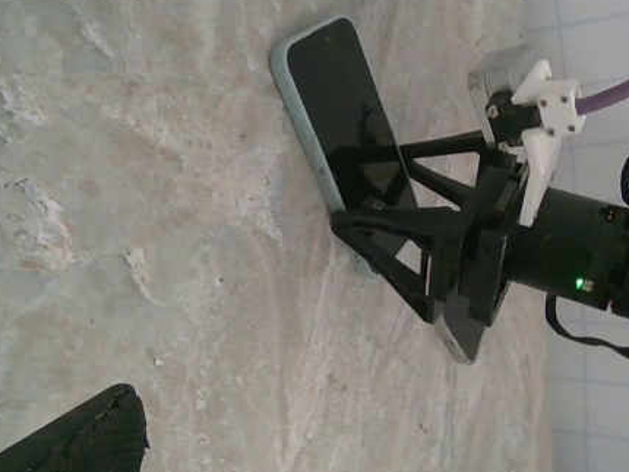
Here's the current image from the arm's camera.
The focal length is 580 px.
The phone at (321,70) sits 248 mm from the gripper's fingertips.
